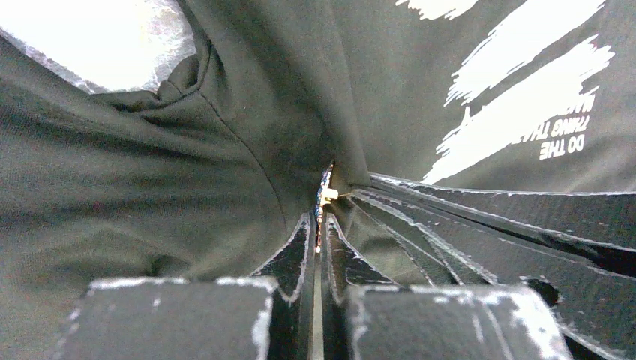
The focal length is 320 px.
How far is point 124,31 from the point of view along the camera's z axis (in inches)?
4.42

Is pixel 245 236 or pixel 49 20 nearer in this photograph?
pixel 49 20

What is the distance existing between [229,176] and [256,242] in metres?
0.036

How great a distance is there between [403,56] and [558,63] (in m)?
0.131

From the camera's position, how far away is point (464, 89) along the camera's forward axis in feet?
0.624

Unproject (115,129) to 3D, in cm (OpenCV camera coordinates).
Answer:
(-7.6, -1.9, 11.7)

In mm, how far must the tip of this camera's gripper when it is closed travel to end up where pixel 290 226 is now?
20

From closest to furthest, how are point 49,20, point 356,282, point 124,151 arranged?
point 356,282
point 49,20
point 124,151

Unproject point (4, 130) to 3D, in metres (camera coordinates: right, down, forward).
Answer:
(-0.103, -0.016, 0.104)

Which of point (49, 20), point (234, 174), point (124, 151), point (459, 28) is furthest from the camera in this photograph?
point (459, 28)

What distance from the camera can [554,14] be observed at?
19.9 cm

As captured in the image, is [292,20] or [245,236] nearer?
[292,20]

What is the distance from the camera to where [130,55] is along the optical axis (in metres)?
0.115

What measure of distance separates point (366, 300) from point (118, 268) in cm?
13.4

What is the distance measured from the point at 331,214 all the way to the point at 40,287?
0.115 metres

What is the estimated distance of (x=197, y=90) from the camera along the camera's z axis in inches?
4.85

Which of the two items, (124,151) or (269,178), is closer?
(124,151)

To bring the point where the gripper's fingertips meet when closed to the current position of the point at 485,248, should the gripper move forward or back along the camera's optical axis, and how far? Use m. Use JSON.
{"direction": "back", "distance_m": 0.050}

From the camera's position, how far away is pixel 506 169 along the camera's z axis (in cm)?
22.0

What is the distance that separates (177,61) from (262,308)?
0.383ft

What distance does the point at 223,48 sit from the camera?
12.2 centimetres

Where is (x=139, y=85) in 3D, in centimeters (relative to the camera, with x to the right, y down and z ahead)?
(-6.8, -3.5, 11.9)

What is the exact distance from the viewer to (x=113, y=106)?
0.381ft

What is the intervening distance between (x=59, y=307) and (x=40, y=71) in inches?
3.47

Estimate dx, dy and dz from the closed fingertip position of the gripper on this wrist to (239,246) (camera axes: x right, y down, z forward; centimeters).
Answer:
(-3.8, 1.3, 0.5)

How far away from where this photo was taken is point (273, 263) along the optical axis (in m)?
0.091

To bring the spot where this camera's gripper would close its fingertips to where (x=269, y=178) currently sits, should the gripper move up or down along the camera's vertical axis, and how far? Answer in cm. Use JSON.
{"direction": "up", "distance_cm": 2.0}
